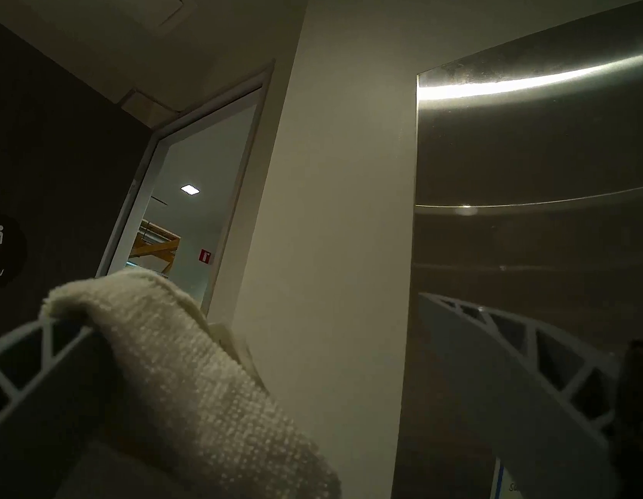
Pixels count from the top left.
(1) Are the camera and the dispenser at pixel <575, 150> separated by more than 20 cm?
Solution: Yep
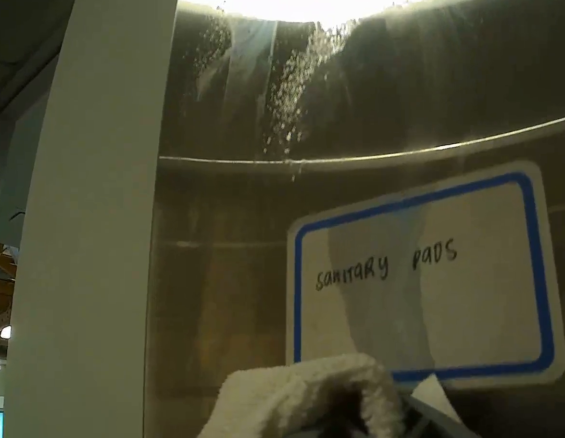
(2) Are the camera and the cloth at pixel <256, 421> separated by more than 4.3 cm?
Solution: Yep
